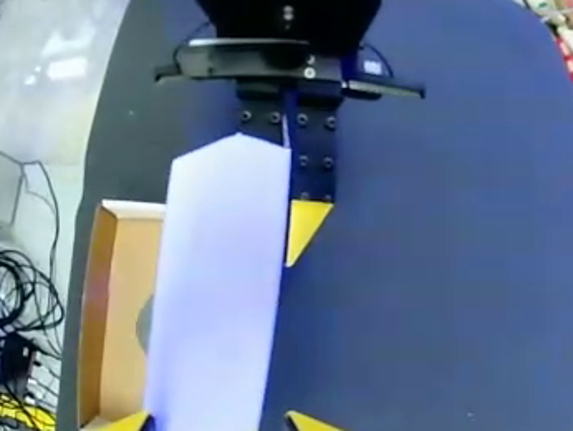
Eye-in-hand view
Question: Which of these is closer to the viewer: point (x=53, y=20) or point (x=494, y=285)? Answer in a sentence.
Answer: Point (x=494, y=285) is in front.

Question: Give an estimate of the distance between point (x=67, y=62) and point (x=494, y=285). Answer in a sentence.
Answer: It's about 155.6 cm.

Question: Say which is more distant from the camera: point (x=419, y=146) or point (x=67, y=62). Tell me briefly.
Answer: Looks like point (x=67, y=62).

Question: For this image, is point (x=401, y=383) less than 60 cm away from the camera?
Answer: Yes

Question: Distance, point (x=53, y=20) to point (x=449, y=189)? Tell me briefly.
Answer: roughly 176.0 cm

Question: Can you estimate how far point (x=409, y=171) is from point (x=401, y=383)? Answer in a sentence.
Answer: It's about 20.2 cm.

